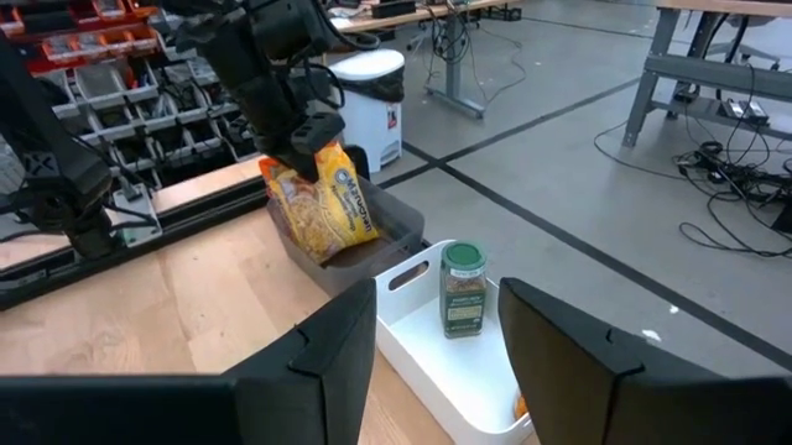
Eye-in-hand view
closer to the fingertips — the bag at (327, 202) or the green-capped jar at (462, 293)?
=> green-capped jar
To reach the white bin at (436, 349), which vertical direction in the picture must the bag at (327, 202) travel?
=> down
